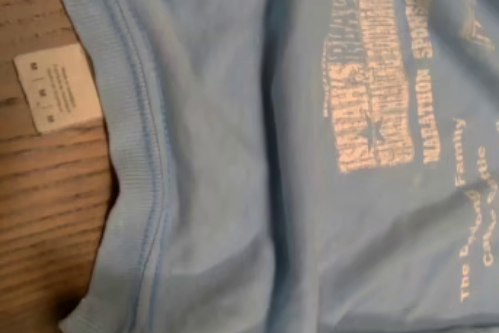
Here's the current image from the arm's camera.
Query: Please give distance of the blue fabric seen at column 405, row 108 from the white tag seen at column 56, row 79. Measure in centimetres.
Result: 16.4
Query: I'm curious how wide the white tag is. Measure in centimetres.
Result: 2.2
